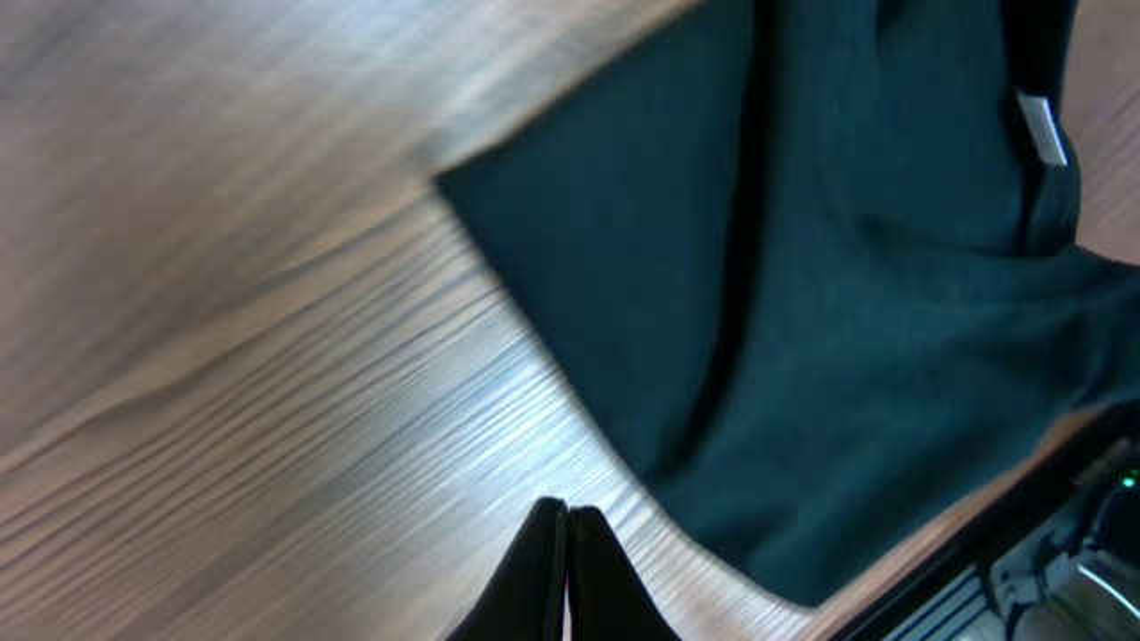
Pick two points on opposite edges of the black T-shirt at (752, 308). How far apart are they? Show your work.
Real size: about 23.1 cm
Edges: (592, 413), (1026, 130)
Size in the image = sqrt((1026 - 592)^2 + (413 - 130)^2) = 518 px
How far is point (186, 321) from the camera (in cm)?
18.3
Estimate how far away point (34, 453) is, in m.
0.181
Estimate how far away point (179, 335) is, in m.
0.183
